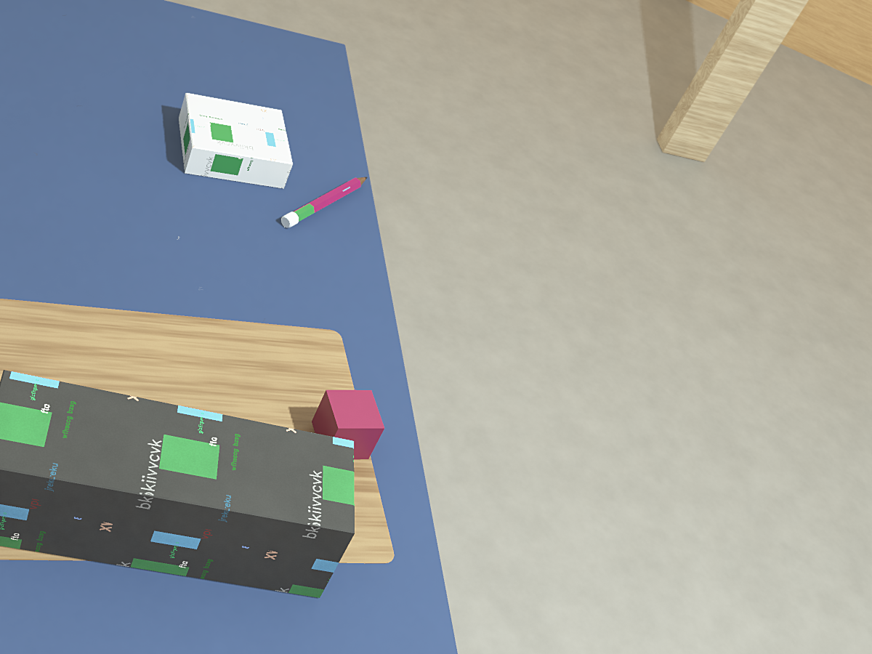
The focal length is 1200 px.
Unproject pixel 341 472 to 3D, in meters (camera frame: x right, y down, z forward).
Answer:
(-0.056, 0.086, 0.709)

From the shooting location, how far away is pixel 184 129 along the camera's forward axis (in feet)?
3.217

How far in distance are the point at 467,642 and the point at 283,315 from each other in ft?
2.836

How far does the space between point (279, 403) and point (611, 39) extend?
251.0cm

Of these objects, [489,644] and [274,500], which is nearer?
[274,500]

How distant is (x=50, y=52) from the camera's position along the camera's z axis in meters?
1.011

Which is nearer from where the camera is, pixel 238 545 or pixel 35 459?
pixel 35 459

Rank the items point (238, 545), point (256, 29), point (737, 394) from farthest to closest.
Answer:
1. point (737, 394)
2. point (256, 29)
3. point (238, 545)

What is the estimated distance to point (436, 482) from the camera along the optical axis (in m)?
1.805

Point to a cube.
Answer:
[350,419]

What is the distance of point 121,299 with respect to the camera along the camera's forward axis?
840 millimetres

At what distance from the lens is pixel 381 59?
263.0 centimetres

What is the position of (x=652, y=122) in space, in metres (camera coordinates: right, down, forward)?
(0.520, -0.492, 2.889)

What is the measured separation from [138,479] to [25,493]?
0.059m

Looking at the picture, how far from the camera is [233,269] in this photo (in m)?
0.904

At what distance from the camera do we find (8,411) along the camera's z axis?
2.141 feet

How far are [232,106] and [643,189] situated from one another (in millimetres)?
1764

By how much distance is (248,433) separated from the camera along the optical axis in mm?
704
